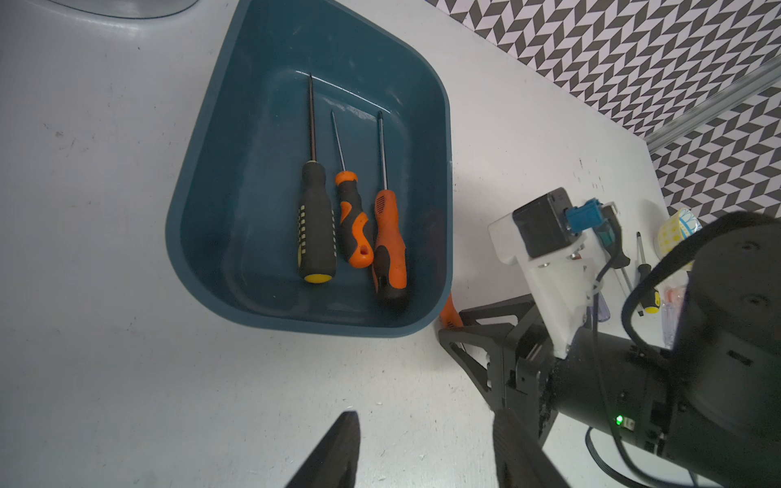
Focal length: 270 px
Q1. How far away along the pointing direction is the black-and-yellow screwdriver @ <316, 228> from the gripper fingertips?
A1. 5.2 in

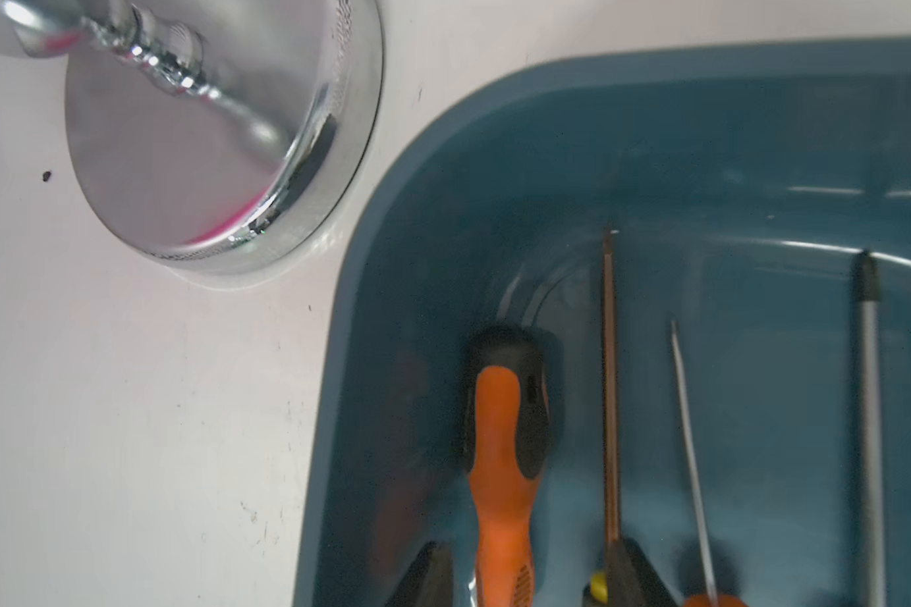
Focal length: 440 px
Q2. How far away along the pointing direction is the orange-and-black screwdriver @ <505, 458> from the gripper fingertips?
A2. 1.1 in

